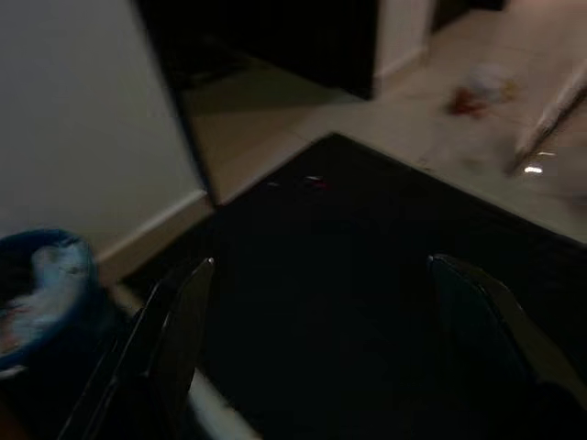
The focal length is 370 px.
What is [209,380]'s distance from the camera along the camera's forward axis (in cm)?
79.4

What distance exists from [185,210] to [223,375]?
44.5 centimetres

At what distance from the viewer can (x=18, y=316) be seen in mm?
670

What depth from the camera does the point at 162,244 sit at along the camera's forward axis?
1016mm

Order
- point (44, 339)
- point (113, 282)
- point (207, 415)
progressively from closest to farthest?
point (44, 339), point (207, 415), point (113, 282)

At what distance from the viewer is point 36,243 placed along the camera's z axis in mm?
747

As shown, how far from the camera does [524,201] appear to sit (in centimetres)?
100.5

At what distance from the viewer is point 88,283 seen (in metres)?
0.67

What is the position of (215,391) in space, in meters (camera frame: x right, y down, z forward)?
(-0.158, 0.368, 0.780)

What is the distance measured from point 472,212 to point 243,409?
745 millimetres

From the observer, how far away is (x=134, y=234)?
3.139ft

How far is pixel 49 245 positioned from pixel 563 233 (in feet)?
3.85

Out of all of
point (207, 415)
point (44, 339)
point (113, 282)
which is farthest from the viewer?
point (113, 282)

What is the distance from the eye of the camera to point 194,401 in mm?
772

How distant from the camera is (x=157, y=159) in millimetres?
915

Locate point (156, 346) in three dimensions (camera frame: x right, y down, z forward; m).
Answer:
(-0.026, 0.026, 0.073)

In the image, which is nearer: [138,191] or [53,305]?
[53,305]

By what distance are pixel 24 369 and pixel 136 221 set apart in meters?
0.42

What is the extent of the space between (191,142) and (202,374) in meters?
0.55

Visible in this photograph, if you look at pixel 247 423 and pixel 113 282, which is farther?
pixel 113 282

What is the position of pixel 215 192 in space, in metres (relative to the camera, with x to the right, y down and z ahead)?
(-0.220, -0.067, 1.072)

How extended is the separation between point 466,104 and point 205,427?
1.22 meters
